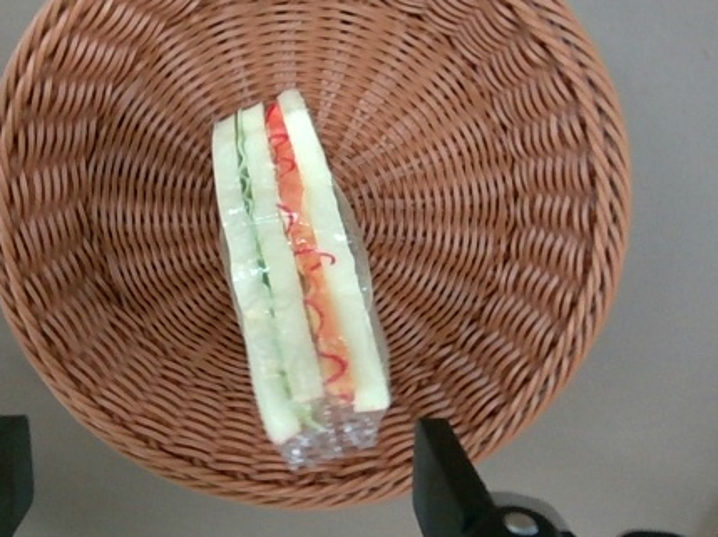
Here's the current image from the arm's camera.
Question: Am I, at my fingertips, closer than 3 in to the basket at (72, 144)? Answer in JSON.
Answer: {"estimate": false}

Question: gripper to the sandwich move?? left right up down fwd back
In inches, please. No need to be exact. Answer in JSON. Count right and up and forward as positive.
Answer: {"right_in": 1, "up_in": 1, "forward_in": 4}

